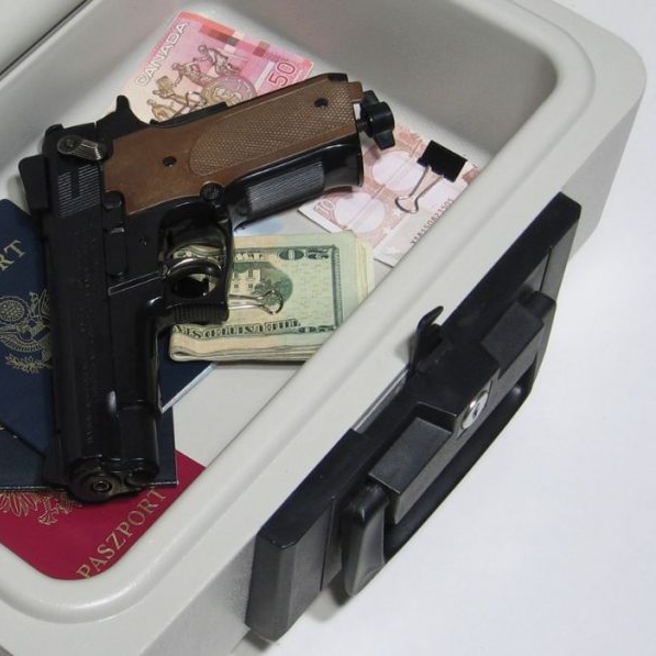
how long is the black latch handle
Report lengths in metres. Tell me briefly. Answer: It's about 0.213 m long.
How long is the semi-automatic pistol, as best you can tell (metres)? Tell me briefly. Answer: Estimated 0.213 m.
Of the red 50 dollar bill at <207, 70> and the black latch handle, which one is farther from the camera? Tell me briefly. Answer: The farther one is the red 50 dollar bill.
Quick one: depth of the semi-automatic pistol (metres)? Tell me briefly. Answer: I'd estimate 1.085 m.
